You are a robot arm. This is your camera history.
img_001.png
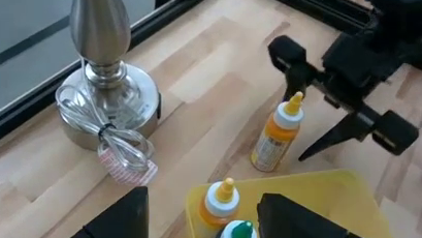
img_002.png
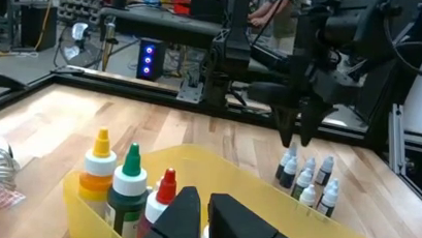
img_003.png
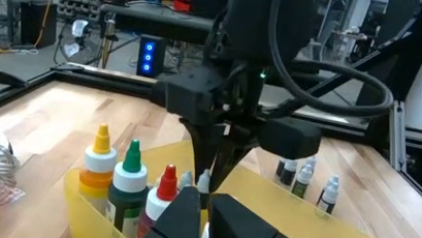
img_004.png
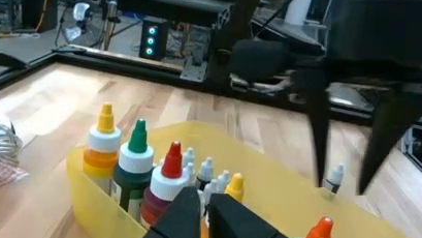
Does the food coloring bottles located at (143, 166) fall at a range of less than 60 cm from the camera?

Yes

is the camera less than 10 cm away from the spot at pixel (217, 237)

Yes

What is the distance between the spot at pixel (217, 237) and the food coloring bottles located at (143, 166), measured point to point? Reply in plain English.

Estimated: 19.7 cm.

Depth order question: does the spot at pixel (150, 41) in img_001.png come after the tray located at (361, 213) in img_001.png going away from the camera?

Yes

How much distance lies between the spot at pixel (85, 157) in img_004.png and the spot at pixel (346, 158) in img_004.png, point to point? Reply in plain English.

~52.9 cm

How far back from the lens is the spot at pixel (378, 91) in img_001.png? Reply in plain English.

About 54.4 cm.

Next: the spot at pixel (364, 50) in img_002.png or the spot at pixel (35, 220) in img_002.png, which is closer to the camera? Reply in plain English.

That's the spot at pixel (35, 220) in img_002.png.

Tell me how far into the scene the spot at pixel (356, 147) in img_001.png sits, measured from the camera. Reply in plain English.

Estimated at 46.4 cm.

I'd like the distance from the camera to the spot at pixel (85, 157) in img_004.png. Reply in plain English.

I'd estimate 30.7 cm.

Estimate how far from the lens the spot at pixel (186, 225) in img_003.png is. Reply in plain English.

It's 7.4 cm away.

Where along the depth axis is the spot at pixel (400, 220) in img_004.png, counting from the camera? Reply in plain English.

Somewhere near 50.4 cm.

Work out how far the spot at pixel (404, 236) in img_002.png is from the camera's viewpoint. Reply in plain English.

The spot at pixel (404, 236) in img_002.png sits about 49.3 cm away.

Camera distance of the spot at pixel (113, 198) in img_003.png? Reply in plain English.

I'd say 27.7 cm.

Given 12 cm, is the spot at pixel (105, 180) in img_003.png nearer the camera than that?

No

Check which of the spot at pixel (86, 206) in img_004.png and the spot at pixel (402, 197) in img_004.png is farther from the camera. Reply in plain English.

Probably the spot at pixel (402, 197) in img_004.png.

